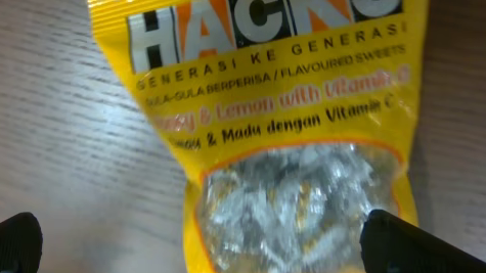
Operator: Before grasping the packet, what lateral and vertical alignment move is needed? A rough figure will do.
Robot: 0.02 meters right; 0.05 meters up
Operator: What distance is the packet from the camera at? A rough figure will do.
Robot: 0.11 meters
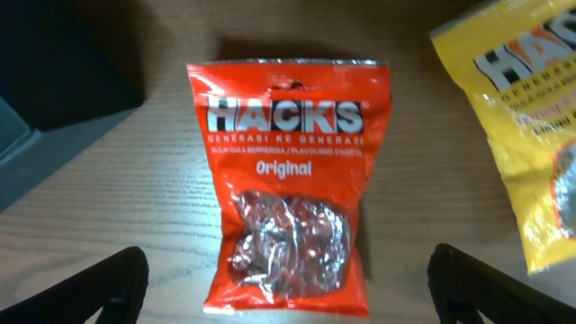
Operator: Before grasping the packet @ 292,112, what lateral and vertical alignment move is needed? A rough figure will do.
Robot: 0.00 meters right; 0.03 meters up
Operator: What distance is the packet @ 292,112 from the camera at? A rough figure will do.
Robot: 0.16 meters
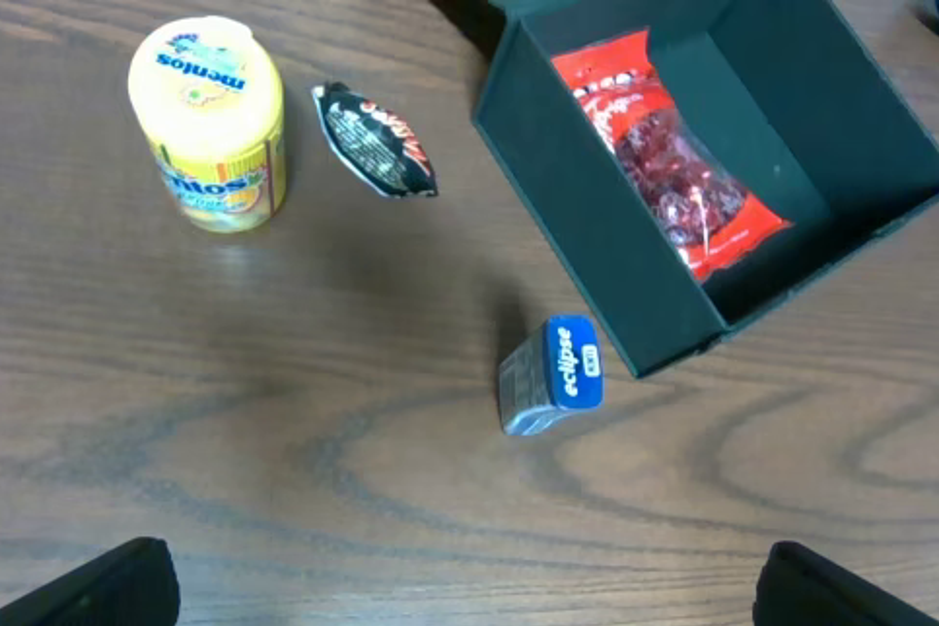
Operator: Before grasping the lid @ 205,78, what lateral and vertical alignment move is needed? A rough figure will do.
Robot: 0.10 meters left; 0.06 meters up
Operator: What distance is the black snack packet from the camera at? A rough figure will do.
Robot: 0.33 meters
